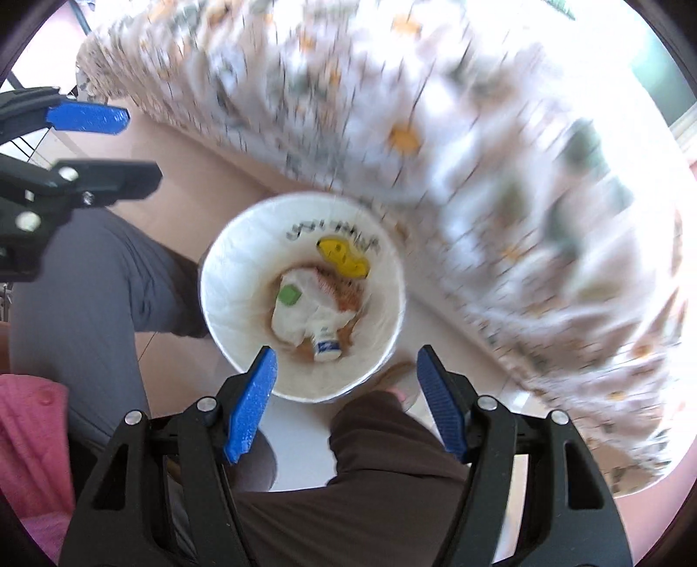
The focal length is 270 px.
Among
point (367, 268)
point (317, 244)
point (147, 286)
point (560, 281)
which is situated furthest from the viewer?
point (317, 244)

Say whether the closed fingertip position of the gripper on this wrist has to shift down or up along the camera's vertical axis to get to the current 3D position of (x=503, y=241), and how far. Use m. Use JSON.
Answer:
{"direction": "up", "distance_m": 0.063}

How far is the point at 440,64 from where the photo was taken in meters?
0.098

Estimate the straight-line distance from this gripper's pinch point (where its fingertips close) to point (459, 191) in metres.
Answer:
0.109

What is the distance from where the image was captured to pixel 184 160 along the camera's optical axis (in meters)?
0.648

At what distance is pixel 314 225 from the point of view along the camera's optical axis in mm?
395

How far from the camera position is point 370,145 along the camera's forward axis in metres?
0.149

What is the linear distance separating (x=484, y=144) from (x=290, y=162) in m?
0.242

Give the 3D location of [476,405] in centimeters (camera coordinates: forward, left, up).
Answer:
(7.1, -4.1, -3.7)

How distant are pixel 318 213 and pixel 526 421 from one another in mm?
343

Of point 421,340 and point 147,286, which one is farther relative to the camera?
point 421,340

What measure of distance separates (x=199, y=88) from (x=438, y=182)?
0.809 feet

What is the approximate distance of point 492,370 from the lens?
1.860ft

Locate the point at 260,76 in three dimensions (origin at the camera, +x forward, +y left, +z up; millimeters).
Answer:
(147, 63, 155)

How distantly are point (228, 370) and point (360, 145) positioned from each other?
55.7cm

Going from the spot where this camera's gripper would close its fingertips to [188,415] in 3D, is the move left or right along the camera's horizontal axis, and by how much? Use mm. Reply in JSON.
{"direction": "left", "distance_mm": 49}

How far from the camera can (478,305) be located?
23.0 cm

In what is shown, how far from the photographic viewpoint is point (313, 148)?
0.185 m

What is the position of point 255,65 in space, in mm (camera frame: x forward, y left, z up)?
(141, 67, 165)

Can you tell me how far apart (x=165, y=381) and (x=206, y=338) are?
17.9 centimetres

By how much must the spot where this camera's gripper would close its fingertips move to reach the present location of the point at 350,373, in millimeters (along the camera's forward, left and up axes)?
(191, -5, -72)

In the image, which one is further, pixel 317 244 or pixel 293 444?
pixel 293 444

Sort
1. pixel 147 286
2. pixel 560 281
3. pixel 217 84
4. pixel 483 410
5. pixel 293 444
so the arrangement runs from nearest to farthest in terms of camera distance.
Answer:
pixel 483 410, pixel 560 281, pixel 217 84, pixel 147 286, pixel 293 444

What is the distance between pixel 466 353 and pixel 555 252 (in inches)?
20.28

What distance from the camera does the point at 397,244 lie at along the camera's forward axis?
31.7 centimetres

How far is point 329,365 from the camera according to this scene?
1.438 feet

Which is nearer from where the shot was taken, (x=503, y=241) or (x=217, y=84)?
(x=503, y=241)
